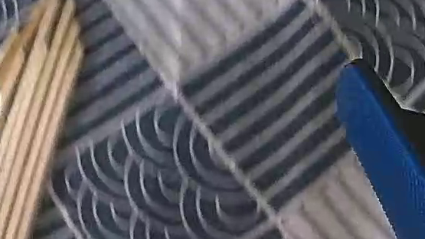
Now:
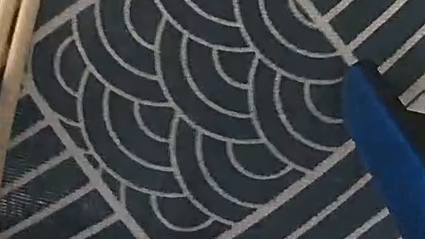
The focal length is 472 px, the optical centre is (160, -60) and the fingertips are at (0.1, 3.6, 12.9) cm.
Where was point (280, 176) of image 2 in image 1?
out of view
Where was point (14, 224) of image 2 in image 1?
out of view
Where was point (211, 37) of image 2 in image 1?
[158, 168]
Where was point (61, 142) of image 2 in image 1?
[65, 222]
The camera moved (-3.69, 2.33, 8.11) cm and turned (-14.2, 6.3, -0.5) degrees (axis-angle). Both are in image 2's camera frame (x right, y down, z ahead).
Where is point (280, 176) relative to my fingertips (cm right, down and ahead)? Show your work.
Same point in image 1: out of view, so can't triangulate
Depth by eye: about 11.0 cm
Right of the camera: about 3.1 cm
Down from the camera: about 6.2 cm
Offset = (right, down, depth) - fingertips = (3.1, 6.2, 11.0) - (0.1, 3.6, 12.9) = (3.0, 2.6, -1.9) cm
Between the fingers? no
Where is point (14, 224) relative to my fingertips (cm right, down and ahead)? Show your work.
Same point in image 1: out of view, so can't triangulate
Depth by eye: about 11.0 cm
Right of the camera: about -4.1 cm
Down from the camera: about 8.0 cm
Offset = (right, down, depth) - fingertips = (-4.1, 8.0, 11.0) - (0.1, 3.6, 12.9) = (-4.2, 4.4, -1.9) cm
Between the fingers? no
